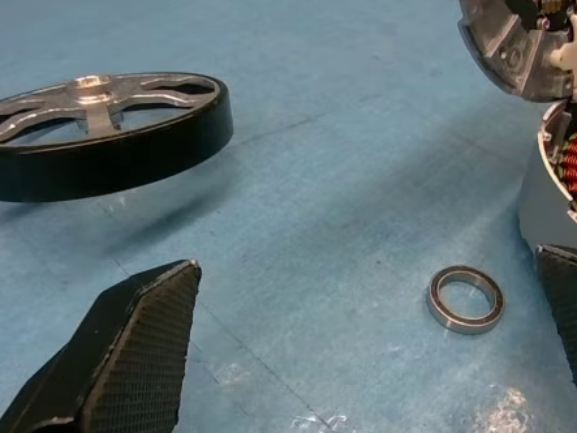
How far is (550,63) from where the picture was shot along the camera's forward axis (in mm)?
145

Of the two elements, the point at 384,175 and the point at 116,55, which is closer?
the point at 384,175

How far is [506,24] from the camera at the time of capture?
0.440 ft

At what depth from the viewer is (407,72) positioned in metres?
0.229

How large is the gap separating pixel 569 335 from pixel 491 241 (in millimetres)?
68

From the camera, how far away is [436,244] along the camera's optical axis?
0.156 metres

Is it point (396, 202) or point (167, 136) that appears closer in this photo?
point (167, 136)

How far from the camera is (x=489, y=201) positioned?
16.9 centimetres

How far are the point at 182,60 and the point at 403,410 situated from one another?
0.601ft

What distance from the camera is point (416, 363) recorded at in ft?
0.424

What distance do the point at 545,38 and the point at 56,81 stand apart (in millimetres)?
195

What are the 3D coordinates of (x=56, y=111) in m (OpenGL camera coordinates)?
(-0.070, 0.032, -0.159)

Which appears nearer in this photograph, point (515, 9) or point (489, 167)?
point (515, 9)

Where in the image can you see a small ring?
(465, 299)

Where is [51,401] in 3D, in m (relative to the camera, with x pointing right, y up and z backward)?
(-0.029, -0.022, -0.064)

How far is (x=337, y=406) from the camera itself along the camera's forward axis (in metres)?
0.123

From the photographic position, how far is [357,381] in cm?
12.7

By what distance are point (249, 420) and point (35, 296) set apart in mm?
74
